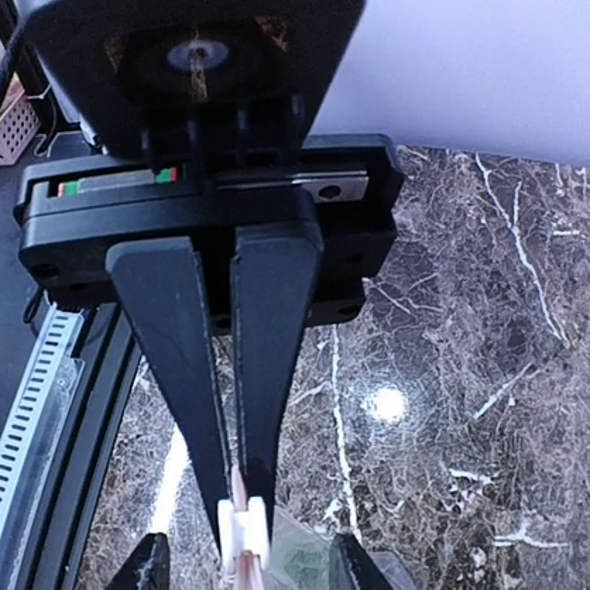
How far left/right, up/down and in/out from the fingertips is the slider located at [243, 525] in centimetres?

Left: 0.1 centimetres, then up: 0.4 centimetres, then forward: 0.5 centimetres

